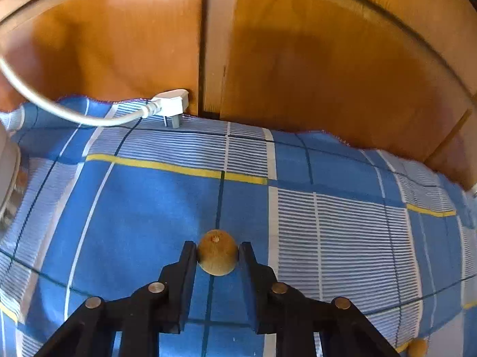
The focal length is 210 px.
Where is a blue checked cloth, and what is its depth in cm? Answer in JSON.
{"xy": [150, 214], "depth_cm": 14.2}
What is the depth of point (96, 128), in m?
0.183
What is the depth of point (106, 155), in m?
0.164
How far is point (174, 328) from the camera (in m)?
0.065
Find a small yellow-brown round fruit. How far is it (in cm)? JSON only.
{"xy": [217, 252], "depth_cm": 11.2}
